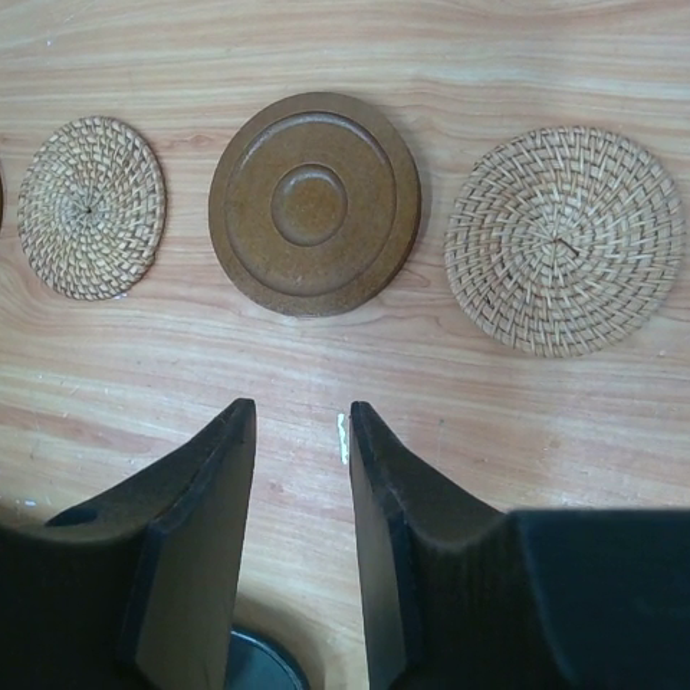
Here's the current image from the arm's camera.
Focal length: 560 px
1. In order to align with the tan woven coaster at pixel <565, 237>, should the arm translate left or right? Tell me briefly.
Right.
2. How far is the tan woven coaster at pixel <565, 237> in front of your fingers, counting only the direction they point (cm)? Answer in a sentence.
I'd say 11 centimeters.
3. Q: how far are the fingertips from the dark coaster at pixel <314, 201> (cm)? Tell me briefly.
Something like 16 centimeters.
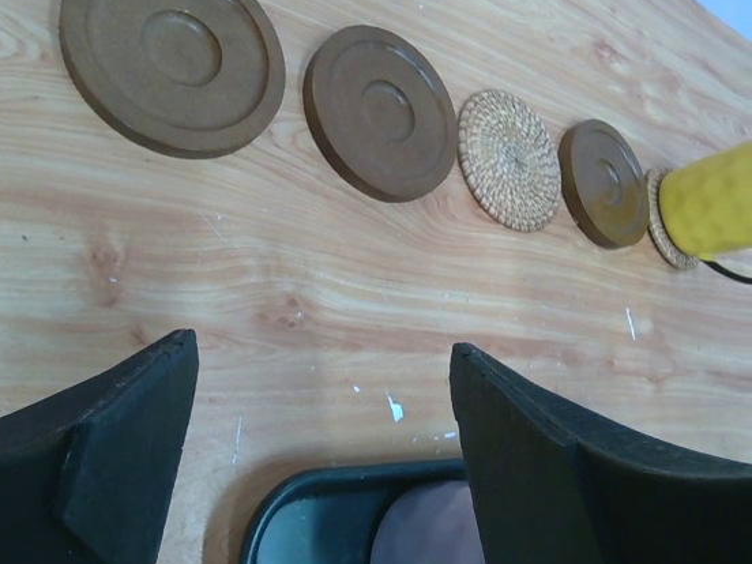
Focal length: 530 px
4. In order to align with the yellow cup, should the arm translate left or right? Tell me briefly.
Right.
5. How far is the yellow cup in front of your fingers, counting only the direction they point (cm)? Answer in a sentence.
I'd say 25 centimeters.
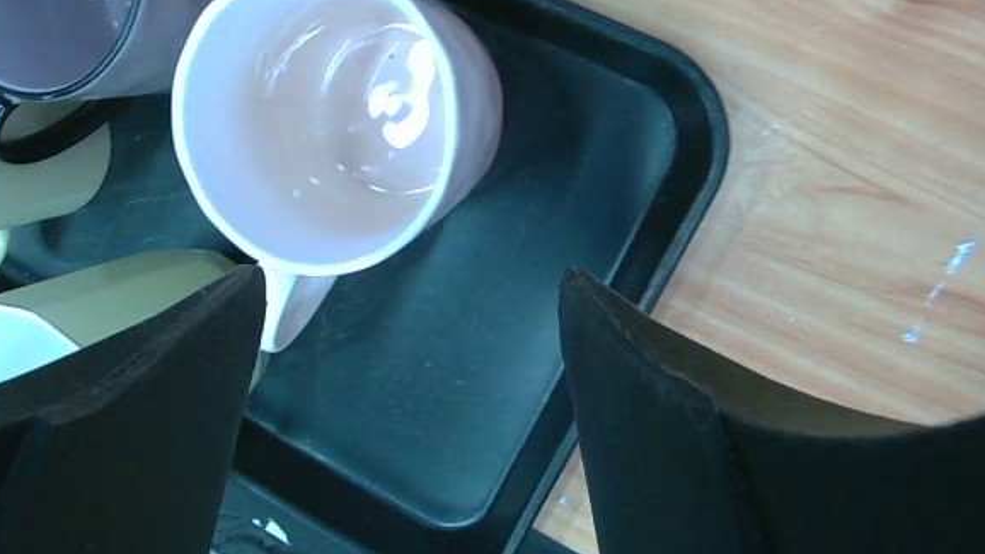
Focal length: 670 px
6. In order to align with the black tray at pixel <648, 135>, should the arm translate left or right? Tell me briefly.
Right.
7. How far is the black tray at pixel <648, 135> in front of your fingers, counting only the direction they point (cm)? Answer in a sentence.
I'd say 9 centimeters.
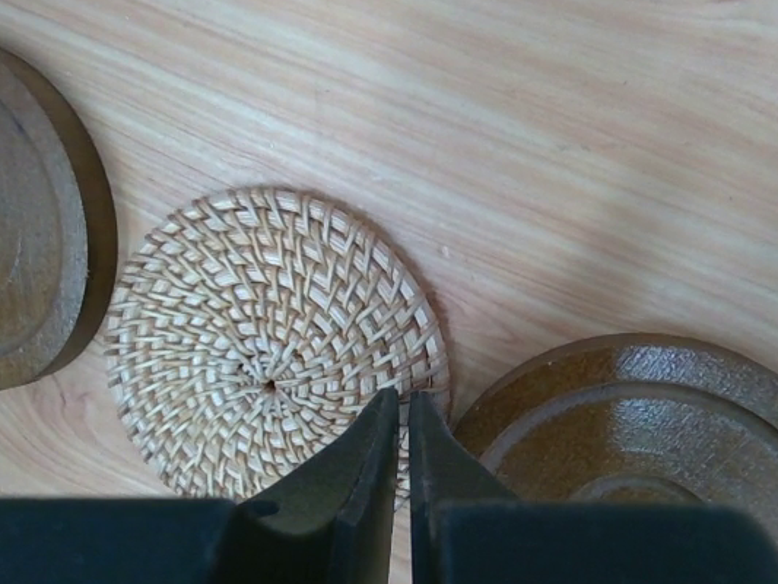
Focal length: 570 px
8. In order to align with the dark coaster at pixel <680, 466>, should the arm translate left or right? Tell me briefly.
Right.
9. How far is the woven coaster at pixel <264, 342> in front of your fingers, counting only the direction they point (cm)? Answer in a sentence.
I'd say 2 centimeters.
